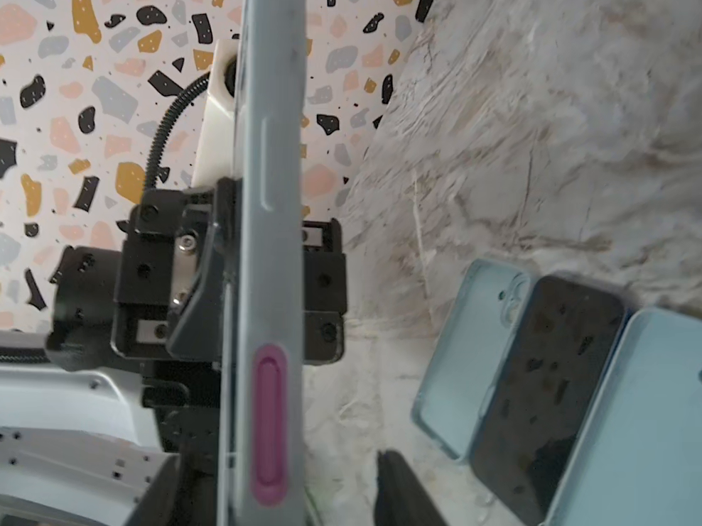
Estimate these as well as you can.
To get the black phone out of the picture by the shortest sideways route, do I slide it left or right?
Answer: Right.
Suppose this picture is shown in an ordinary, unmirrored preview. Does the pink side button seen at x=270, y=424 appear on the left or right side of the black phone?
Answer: Left.
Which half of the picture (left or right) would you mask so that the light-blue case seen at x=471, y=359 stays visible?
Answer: Left.
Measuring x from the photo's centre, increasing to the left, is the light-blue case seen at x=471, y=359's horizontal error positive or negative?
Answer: Negative.
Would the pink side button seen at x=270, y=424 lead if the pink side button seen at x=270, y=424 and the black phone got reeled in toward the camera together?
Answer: Yes.
